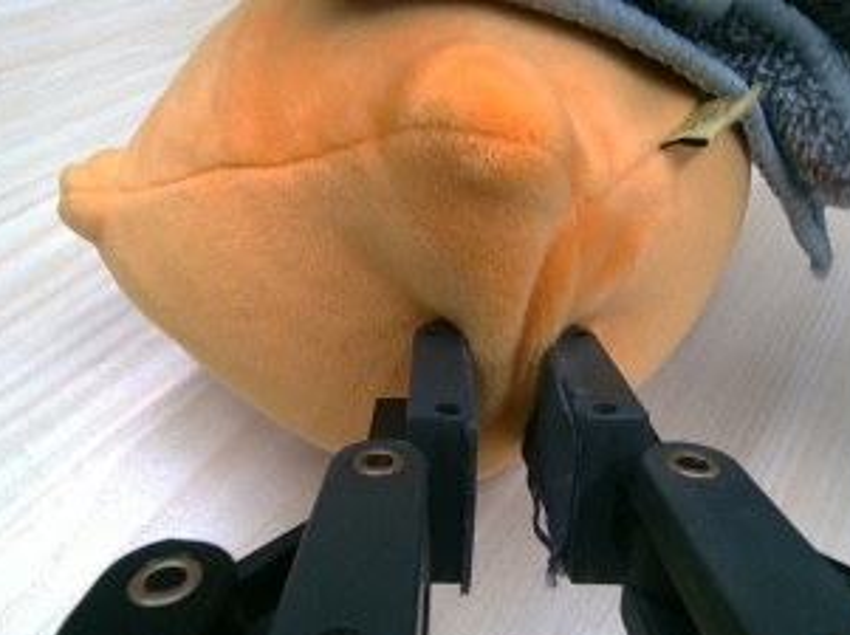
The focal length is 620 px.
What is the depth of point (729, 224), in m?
0.13
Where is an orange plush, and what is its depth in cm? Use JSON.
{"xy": [391, 170], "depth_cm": 9.8}
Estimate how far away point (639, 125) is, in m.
0.10
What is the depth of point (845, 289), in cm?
22.1
